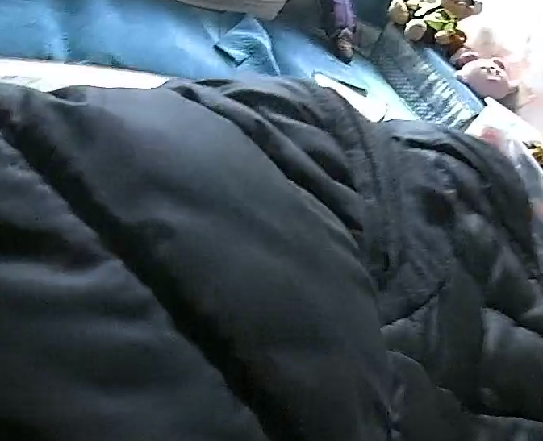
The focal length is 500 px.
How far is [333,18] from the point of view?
2.023m

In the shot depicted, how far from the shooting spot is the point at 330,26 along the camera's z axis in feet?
6.702

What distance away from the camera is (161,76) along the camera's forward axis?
4.239ft

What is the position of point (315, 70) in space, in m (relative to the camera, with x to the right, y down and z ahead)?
(0.159, -0.563, 1.766)

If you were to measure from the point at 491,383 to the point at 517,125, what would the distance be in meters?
1.779

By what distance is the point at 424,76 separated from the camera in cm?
198.9

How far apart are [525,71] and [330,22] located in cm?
83.8

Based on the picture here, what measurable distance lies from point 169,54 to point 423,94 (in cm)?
108.9

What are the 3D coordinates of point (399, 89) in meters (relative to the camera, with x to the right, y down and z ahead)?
(0.553, -0.600, 2.087)

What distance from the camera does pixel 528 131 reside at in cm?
169.5

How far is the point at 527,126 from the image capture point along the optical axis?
1.726 metres

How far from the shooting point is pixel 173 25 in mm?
1564

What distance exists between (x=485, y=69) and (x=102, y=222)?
211.4cm

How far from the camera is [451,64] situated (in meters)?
2.008

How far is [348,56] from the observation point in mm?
1998

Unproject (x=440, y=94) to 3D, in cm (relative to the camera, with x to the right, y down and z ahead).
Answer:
(67.9, -54.9, 191.1)
